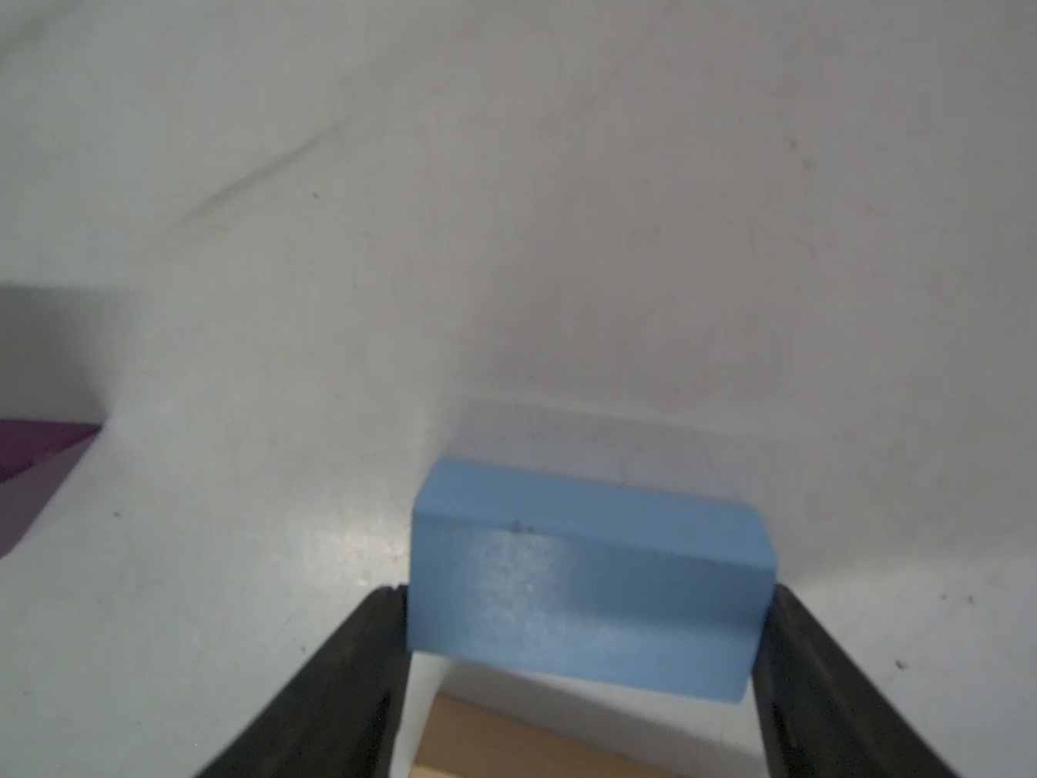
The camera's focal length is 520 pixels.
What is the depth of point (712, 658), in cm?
8.6
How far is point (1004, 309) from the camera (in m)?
0.086
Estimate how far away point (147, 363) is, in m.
0.095
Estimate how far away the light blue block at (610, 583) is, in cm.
8.5
